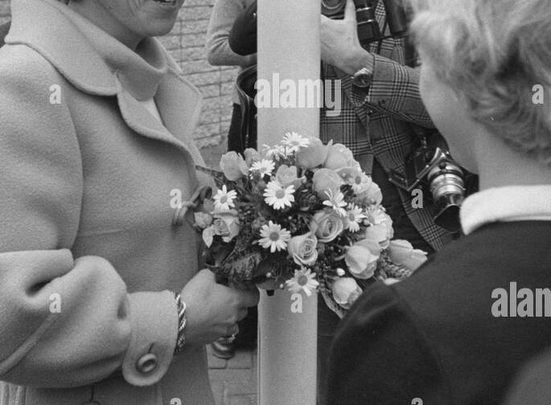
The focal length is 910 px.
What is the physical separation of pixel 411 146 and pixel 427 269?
1.09 metres

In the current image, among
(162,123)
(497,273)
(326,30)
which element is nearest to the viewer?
(497,273)

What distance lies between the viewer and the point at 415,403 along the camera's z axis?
1.05m

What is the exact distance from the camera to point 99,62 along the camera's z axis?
59.6 inches

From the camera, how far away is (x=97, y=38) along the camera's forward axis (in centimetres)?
153

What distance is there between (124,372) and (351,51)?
0.95 meters

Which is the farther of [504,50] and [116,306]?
[116,306]

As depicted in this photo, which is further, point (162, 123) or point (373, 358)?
point (162, 123)

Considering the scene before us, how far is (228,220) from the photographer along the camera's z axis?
4.91 feet

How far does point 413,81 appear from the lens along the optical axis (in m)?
2.09

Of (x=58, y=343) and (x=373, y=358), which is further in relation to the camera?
(x=58, y=343)

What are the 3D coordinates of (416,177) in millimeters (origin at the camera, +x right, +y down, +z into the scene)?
(328, -59, 2115)

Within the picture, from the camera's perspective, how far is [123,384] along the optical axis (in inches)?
61.4

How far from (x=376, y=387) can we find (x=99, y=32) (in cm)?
80

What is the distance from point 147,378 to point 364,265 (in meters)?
0.40

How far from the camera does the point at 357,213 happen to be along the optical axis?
152 cm

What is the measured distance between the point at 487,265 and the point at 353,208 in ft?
1.63

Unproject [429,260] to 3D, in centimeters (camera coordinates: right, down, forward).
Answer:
(19, 7, 114)

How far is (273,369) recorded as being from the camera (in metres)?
1.78

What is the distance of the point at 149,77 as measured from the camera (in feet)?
5.27

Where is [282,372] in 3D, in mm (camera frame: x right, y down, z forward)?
(14, 324, 1773)

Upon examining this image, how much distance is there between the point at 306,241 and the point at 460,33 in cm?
50

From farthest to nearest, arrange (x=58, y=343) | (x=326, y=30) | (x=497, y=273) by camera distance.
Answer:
1. (x=326, y=30)
2. (x=58, y=343)
3. (x=497, y=273)
